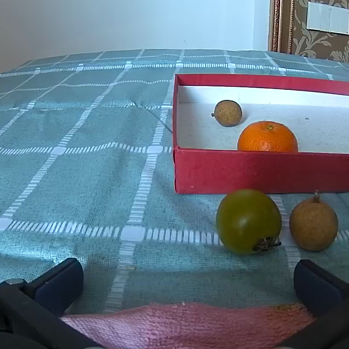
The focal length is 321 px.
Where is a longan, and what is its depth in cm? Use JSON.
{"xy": [228, 113], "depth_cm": 29.2}
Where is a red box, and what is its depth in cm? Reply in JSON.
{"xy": [284, 174], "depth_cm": 20.4}
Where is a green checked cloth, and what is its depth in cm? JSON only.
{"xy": [47, 154], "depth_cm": 26.4}
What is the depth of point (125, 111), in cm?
34.5
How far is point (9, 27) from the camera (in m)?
0.734
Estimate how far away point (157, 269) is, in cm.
16.0
